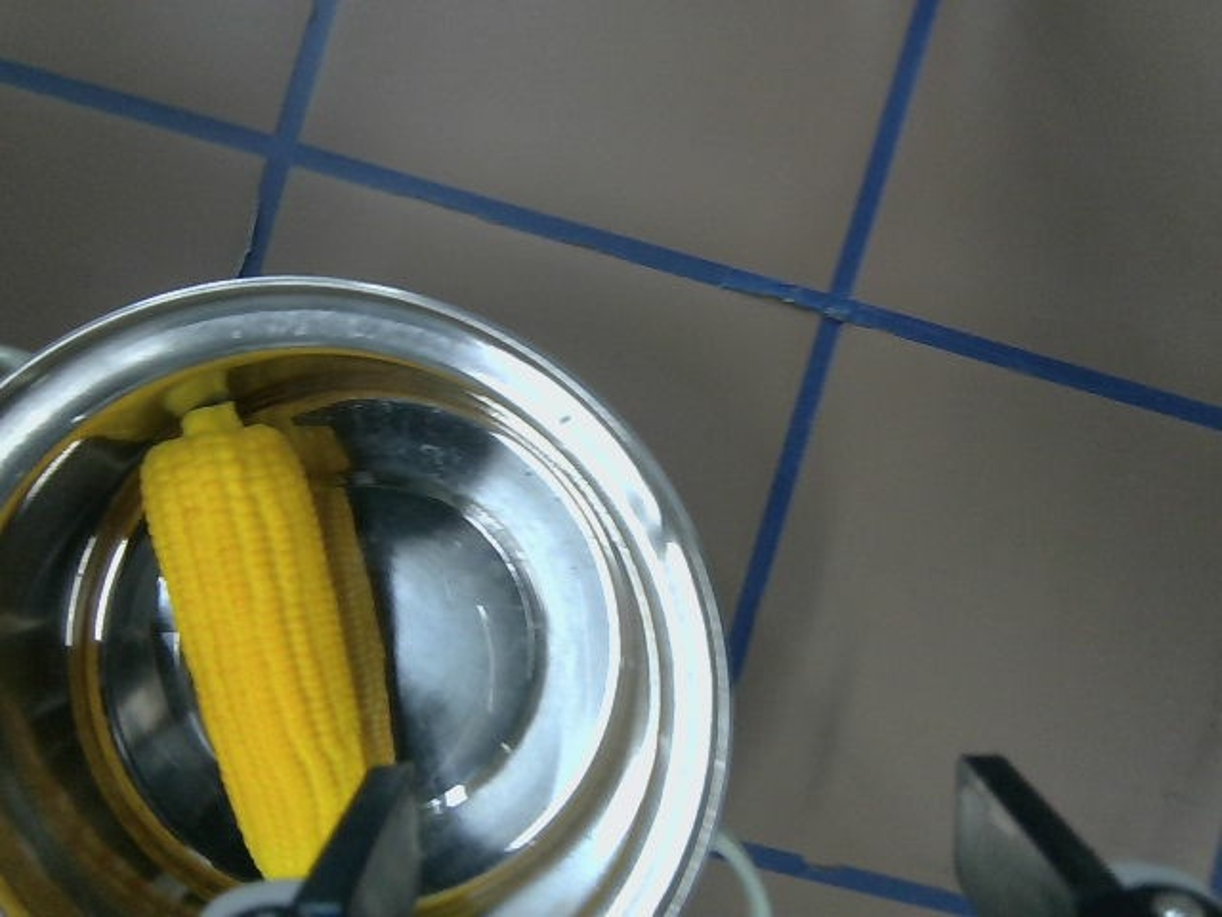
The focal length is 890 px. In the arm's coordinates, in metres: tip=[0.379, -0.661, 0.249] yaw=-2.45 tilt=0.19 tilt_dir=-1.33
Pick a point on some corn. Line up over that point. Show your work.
Corn: pixel (235, 533)
Spot straight below the gripper: (611, 639)
Offset right in the image ≈ -0.127 m
Offset up in the image ≈ 0.044 m
Image right, in the arm's axes = (cos(yaw), sin(yaw)) = (cos(-2.45), sin(-2.45)) = (-0.770, -0.638)
Image up, in the arm's axes = (-sin(yaw), cos(yaw)) = (0.638, -0.770)
Move = offset right × image right + offset up × image up = -0.127 × (-0.770, -0.638) + 0.044 × (0.638, -0.770) = (0.126, 0.047) m
Target = tip + move = (0.379, -0.661) + (0.126, 0.047) = (0.505, -0.614) m
Distance to move = √(0.126² + 0.047²) = 0.134 m
Lined up before moving (within 0.02 m)? 0.134 ≥ 0.02, so no
